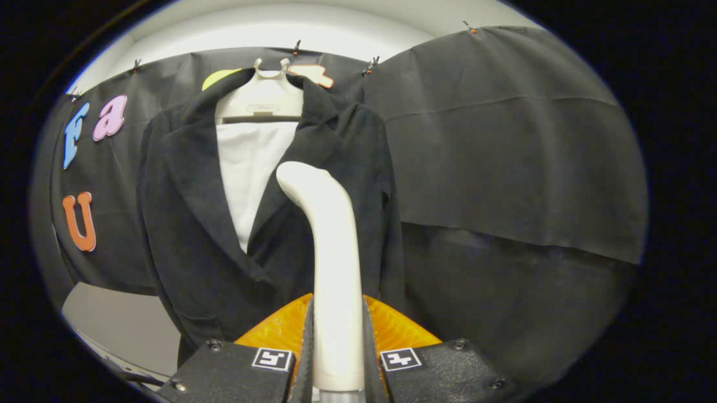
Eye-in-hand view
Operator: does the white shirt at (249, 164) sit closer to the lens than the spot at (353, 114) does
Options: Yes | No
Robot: Yes
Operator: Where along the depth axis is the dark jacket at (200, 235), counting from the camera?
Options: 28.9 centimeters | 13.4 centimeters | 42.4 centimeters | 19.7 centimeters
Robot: 19.7 centimeters
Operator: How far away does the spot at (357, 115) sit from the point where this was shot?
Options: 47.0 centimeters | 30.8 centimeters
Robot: 30.8 centimeters
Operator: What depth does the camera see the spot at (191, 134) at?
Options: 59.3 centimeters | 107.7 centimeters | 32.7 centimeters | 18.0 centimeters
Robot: 18.0 centimeters
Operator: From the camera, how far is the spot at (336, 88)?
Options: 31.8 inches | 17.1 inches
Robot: 31.8 inches
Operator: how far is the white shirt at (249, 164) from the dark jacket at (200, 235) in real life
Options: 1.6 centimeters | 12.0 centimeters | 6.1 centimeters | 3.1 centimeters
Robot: 12.0 centimeters
